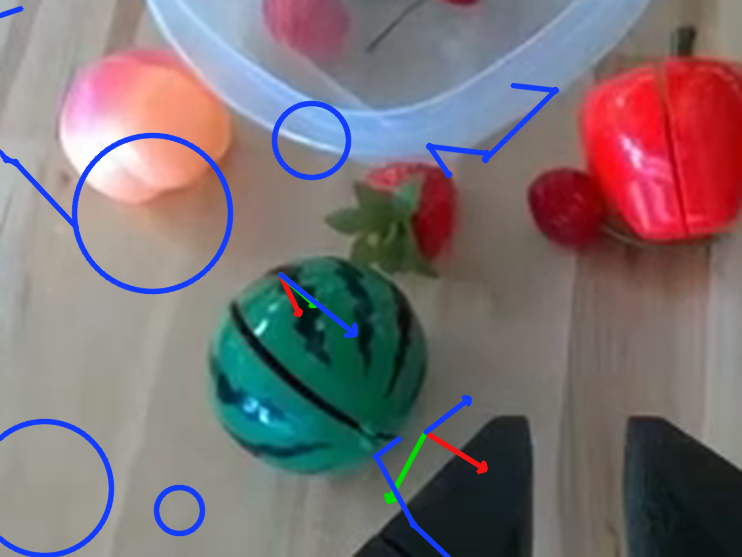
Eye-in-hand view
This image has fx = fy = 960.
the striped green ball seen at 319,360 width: 5.9 cm
